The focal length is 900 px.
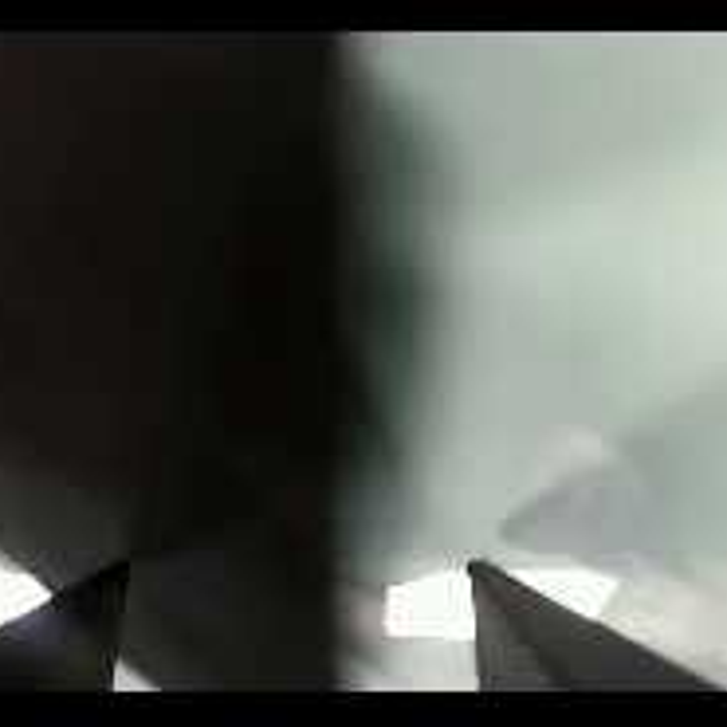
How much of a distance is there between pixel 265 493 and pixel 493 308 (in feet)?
0.246

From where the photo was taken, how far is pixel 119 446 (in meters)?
0.215

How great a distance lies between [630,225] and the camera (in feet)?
0.461

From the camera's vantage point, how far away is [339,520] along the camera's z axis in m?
0.200

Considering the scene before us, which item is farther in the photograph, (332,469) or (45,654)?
(332,469)

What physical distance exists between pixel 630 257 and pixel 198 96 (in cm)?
8.3

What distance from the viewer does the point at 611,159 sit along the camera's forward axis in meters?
0.138

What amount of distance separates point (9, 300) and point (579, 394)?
0.441 feet

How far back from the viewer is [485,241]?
0.154m

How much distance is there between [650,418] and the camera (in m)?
0.150

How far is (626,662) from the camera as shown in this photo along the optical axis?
0.468 ft

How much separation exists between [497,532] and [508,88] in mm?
84

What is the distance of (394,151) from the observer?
15.5 centimetres

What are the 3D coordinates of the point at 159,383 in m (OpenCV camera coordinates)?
(-0.046, 0.004, 0.202)

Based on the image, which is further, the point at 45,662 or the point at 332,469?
the point at 332,469

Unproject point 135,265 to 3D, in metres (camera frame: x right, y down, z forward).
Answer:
(-0.049, -0.021, 0.190)

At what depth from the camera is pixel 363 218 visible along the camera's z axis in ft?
0.537

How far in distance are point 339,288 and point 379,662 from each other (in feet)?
0.314

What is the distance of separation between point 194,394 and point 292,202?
2.11 inches

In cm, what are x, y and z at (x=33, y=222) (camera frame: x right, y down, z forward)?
(-7.3, -3.2, 19.8)
